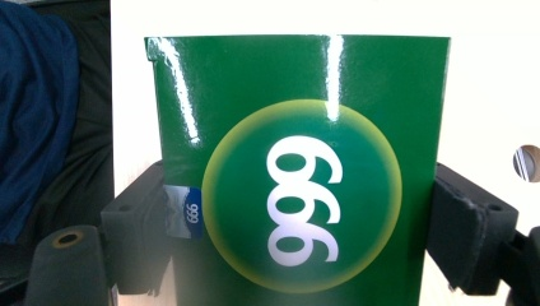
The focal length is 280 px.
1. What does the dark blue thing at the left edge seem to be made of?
Fabric
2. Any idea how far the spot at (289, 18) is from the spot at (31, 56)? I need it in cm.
34.3 cm
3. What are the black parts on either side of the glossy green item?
They appear to be the fingers of a gripper.
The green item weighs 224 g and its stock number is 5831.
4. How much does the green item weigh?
The green item weighs 224 g.
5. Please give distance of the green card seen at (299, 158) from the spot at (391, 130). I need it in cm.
2.5 cm
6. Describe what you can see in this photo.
A glossy green item with a large circle and pale curved digits on it sits between two black gripper fingers, above a white surface. Dark blue and black cloth is visible on the left, and there is a round hole in the white surface on the right.
